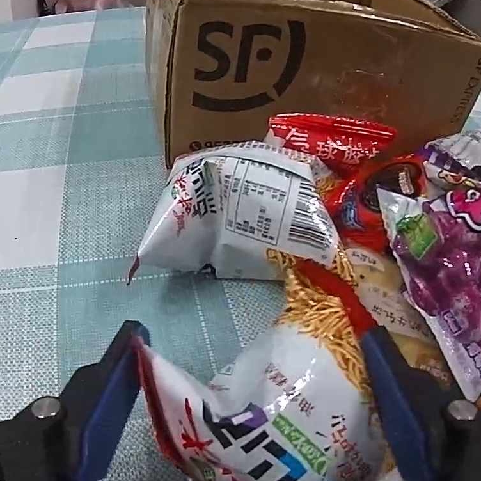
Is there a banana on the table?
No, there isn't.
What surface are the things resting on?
They are on a table covered with a blue-green and white checked cloth.
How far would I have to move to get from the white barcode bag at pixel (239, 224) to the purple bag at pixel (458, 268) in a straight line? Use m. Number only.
0.104
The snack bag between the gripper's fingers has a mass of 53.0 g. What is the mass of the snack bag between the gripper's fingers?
53.0 g
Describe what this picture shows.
A gripper is reaching around a white snack bag with noodles pictured on it, with more colorful snack packets and a cardboard box marked SF behind it.
